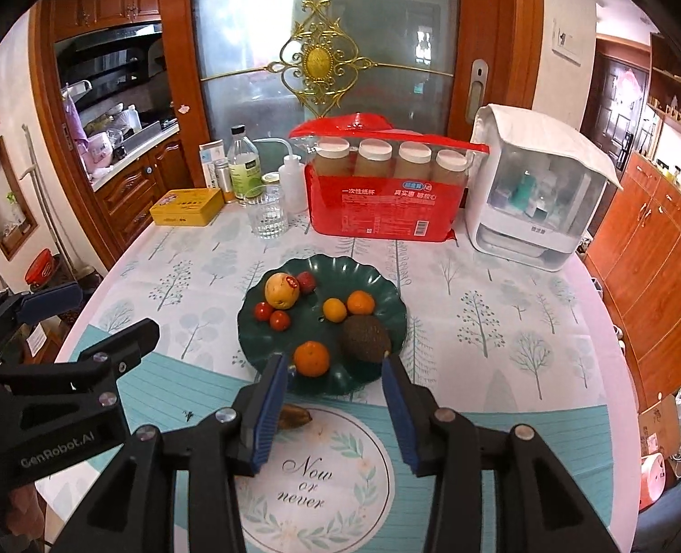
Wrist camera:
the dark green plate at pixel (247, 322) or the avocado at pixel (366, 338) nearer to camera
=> The avocado, it seems.
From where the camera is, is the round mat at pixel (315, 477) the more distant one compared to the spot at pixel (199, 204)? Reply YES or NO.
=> NO
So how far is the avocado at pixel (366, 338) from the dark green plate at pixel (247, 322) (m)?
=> I get 0.174 metres.
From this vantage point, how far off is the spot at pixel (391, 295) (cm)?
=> That's 41.6 centimetres.
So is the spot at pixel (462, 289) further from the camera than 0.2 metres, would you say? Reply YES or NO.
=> YES
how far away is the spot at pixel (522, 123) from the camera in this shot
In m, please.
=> About 0.333 metres from the camera.
